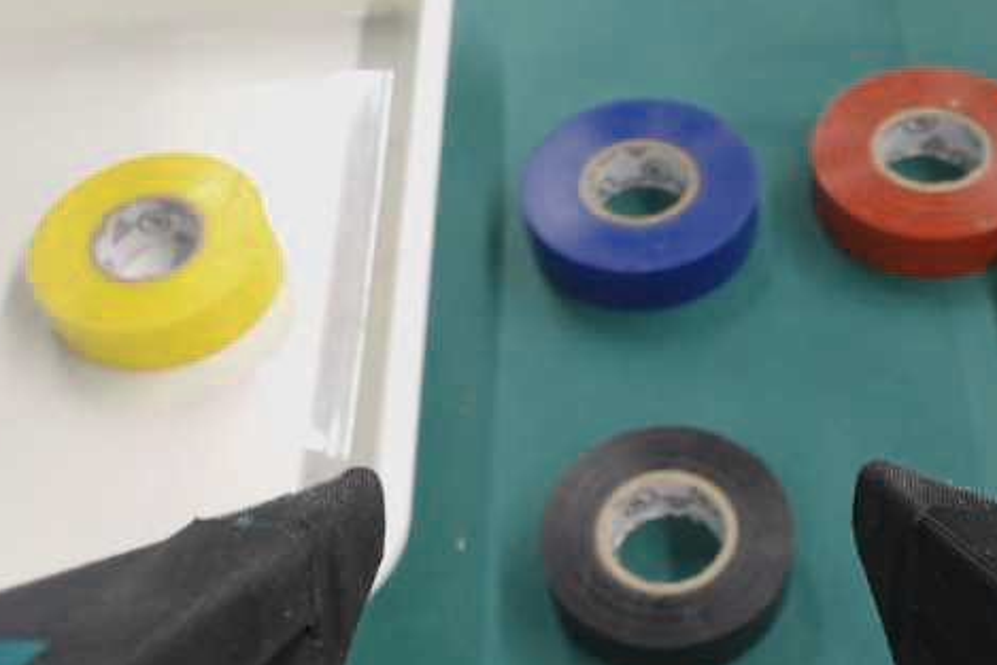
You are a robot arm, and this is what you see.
Euclidean the black tape at (647, 627)–the yellow tape roll at (156, 260): 0.201 metres
width of the yellow tape roll: 0.071 metres
the yellow tape roll camera depth: 0.424 metres
depth reading for the black tape: 0.339 metres
